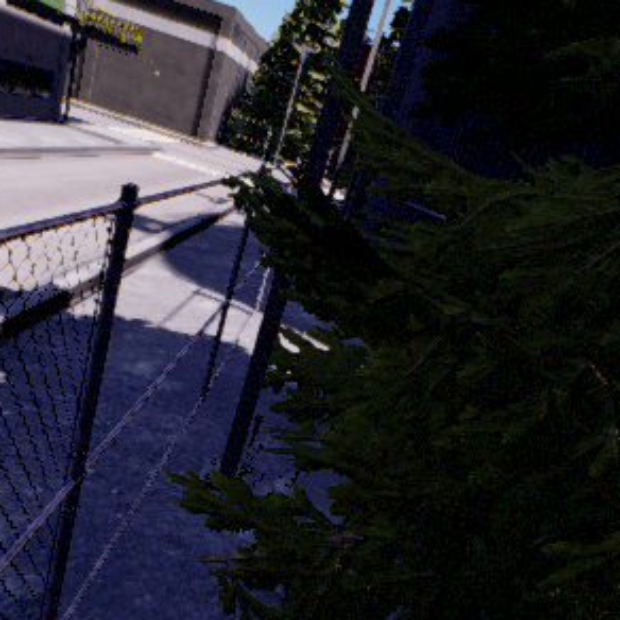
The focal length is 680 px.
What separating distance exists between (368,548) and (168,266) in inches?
558

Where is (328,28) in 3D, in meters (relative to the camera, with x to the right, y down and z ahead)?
(1.44, -24.32, 66.55)

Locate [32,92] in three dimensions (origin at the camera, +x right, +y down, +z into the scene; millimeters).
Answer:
(-14978, -11263, 38919)

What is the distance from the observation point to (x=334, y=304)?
542 centimetres

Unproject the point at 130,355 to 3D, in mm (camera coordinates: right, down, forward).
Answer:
(-2701, 737, 10142)

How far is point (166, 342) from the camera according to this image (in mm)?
11201

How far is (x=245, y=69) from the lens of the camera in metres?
76.3

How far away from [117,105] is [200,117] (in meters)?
7.63

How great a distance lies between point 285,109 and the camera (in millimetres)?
66963

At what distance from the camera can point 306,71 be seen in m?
68.5

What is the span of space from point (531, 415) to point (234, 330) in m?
9.03

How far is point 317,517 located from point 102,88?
66.7 metres

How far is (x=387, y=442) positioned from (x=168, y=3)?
2580 inches

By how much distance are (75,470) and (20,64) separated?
38.0m

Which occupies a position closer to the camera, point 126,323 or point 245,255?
point 126,323

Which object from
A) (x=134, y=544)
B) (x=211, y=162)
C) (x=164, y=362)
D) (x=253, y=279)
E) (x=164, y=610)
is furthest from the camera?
(x=211, y=162)

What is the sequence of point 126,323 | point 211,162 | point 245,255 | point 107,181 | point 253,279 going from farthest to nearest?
point 211,162, point 107,181, point 245,255, point 253,279, point 126,323

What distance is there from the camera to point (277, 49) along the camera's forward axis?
68.1m

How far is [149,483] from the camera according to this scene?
21.5 ft

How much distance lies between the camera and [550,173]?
8.49m

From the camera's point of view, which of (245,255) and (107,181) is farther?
(107,181)

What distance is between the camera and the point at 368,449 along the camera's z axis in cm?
533
